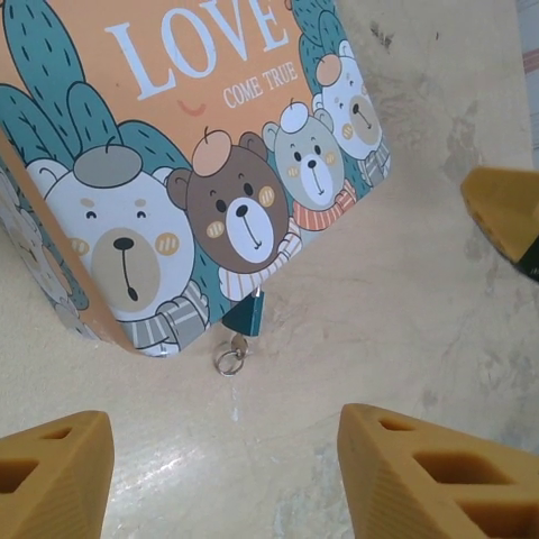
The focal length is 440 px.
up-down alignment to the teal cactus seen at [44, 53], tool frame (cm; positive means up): 7
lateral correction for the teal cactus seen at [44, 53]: left
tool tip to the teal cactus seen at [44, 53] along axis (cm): 7
